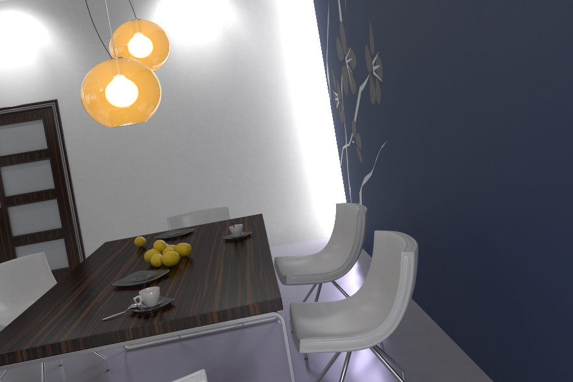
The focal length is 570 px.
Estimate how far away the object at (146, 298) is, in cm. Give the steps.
Endpoints: (133, 298), (159, 298)
True size ~ 10.1 cm
Apparent size = 159 - 133 = 26 px
Depth = focal length * true size / apparent size = 570 * 10.1 / 26 = 221.4 cm
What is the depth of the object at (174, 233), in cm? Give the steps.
Endpoints: (154, 237), (194, 230)
True size ~ 26.7 cm
Apparent size = sqrt((194 - 154)**2 + (237 - 230)**2) = 41 px
Depth = focal length * true size / apparent size = 570 * 26.7 / 41 = 371.2 cm
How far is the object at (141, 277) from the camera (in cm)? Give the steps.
Endpoints: (113, 282), (167, 273)
True size ~ 26.5 cm
Apparent size = sqrt((167 - 113)**2 + (282 - 273)**2) = 55 px
Depth = focal length * true size / apparent size = 570 * 26.5 / 55 = 274.6 cm
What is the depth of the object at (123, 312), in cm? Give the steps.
Endpoints: (103, 321), (137, 304)
True size ~ 14.9 cm
Apparent size = sqrt((137 - 103)**2 + (321 - 304)**2) = 38 px
Depth = focal length * true size / apparent size = 570 * 14.9 / 38 = 223.5 cm
